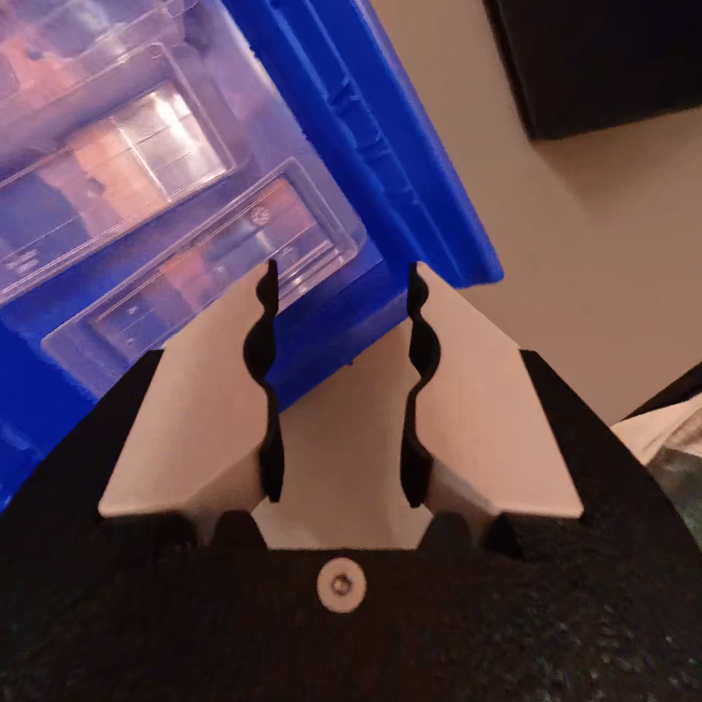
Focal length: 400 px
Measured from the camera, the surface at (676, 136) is 270 mm away.
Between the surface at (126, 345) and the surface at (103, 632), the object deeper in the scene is the surface at (126, 345).
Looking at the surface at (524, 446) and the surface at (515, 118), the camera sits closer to the surface at (524, 446).
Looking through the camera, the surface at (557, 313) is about 294 mm away.
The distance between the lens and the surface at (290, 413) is 265 mm.
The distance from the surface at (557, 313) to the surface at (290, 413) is 202 mm.
